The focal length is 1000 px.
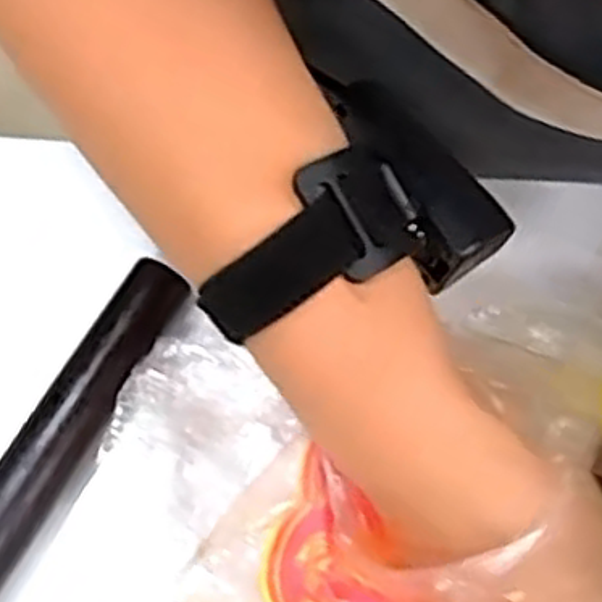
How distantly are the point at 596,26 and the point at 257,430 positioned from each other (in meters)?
0.19

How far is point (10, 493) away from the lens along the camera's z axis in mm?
361

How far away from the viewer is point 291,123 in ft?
0.91

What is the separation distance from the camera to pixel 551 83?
325 mm

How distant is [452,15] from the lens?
1.050 ft

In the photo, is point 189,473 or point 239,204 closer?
point 239,204

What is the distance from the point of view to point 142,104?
0.27m

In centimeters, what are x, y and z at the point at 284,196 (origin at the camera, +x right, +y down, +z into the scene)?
(-0.4, -2.9, 27.1)

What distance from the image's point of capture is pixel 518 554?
0.894ft

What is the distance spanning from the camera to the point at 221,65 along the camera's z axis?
273mm

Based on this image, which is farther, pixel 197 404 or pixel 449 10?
pixel 197 404

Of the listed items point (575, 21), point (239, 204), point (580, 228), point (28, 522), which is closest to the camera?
point (239, 204)

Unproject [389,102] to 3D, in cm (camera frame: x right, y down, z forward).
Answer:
(2.9, -6.6, 33.1)

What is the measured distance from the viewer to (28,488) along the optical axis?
0.36 meters

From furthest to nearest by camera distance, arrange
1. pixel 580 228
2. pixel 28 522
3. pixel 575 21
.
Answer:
pixel 580 228 → pixel 28 522 → pixel 575 21

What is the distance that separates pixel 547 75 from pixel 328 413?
5.22 inches

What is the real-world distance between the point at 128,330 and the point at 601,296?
0.628 ft

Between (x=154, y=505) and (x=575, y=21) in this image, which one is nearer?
(x=575, y=21)

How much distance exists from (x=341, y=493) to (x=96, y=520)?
0.11 metres

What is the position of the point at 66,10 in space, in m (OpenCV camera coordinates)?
(-0.061, -0.075, 0.257)

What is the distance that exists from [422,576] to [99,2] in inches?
7.22

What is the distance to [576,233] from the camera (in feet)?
1.40

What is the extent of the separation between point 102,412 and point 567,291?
194mm
